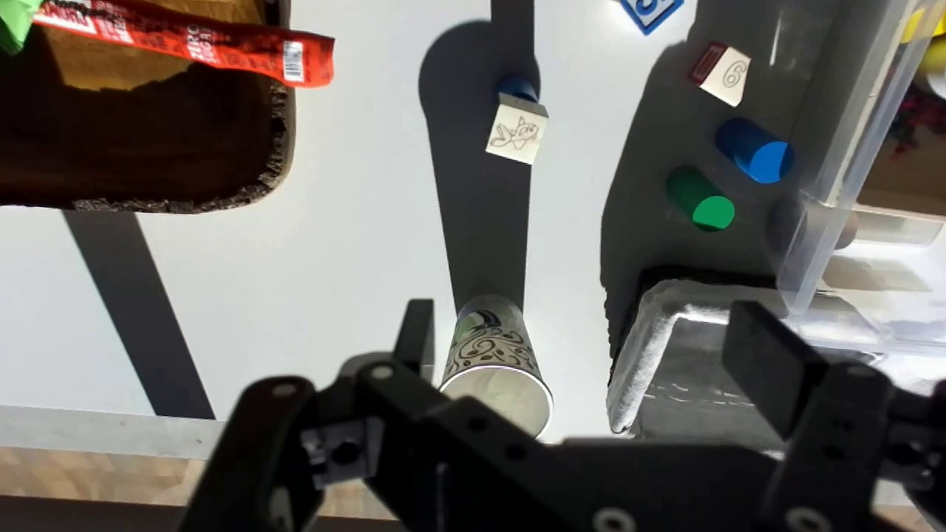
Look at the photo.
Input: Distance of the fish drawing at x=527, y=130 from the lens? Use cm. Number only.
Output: 31.8
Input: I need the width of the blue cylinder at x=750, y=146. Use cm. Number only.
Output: 3.1
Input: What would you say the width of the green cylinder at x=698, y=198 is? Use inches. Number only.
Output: 1.1
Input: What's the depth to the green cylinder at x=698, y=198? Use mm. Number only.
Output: 379
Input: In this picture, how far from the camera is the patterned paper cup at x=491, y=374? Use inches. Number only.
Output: 15.7
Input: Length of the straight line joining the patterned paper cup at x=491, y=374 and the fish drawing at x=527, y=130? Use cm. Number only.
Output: 18.0
